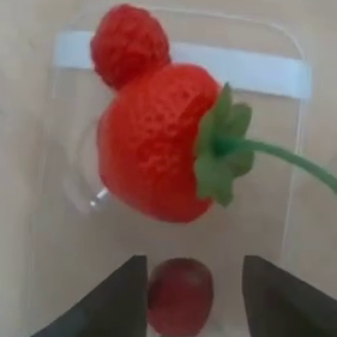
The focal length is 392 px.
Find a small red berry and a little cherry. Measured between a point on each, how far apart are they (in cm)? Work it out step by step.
Small red berry: pixel (131, 43), depth ≈ 10.4 cm
Little cherry: pixel (180, 297), depth ≈ 11.6 cm
Difference across the image ≈ 7.2 cm
Depth difference = 11.6 − 10.4 = 1.2 cm
Distance = √(difference across the image² + depth difference²) = √(7.2² + 1.2²) = 7.3 cm
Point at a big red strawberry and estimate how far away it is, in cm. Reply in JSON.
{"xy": [167, 141], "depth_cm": 9.3}
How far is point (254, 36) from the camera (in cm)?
12.7
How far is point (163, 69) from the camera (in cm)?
9.8
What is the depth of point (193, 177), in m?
0.10
